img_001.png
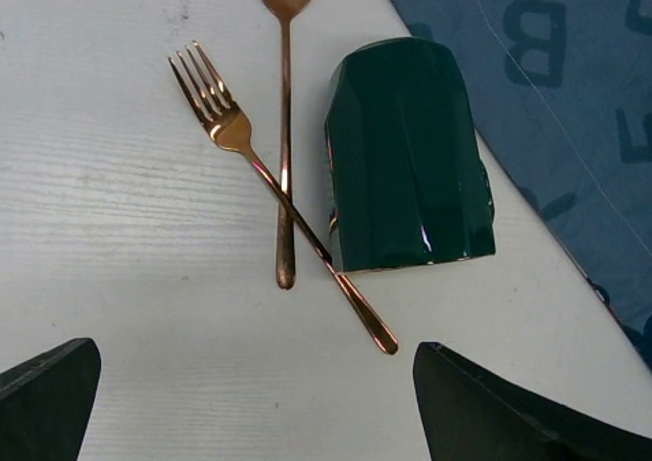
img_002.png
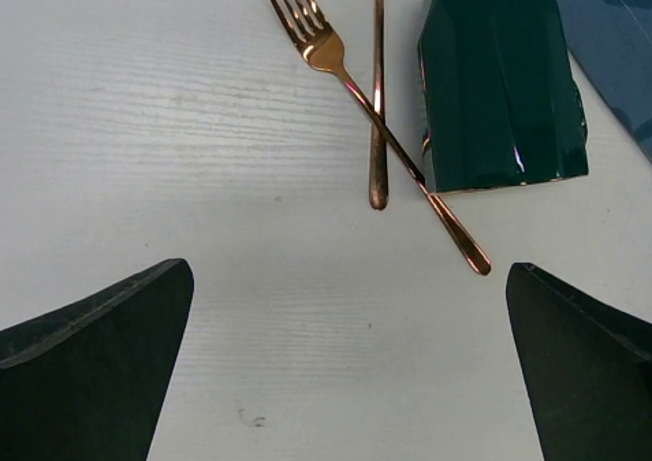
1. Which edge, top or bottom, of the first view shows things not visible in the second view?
top
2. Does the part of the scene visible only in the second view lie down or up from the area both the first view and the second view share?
down
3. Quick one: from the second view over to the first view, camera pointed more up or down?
up
